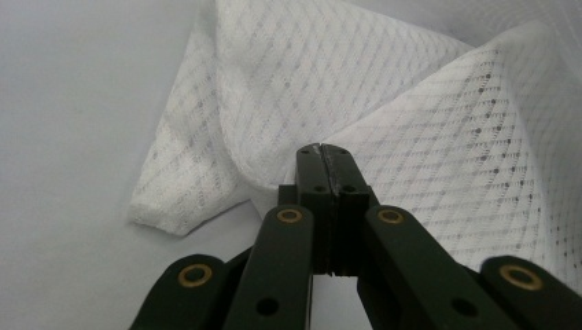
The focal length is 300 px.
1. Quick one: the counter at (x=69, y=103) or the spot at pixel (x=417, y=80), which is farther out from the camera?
spot at pixel (x=417, y=80)
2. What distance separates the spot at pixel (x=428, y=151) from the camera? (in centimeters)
13.4
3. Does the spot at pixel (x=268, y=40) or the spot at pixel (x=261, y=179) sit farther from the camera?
spot at pixel (x=268, y=40)
